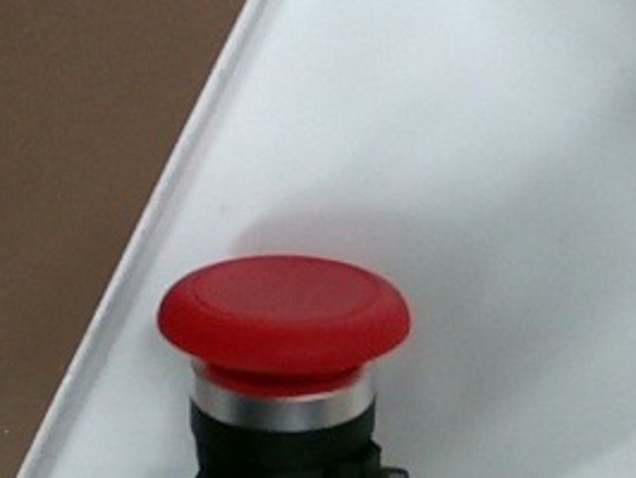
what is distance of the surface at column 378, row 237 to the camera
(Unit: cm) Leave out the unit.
16

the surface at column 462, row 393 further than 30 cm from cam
No

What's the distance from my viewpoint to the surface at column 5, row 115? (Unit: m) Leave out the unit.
0.31

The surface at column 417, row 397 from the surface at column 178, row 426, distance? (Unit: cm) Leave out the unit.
4

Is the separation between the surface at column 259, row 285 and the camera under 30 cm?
Yes

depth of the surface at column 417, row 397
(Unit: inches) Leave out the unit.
7

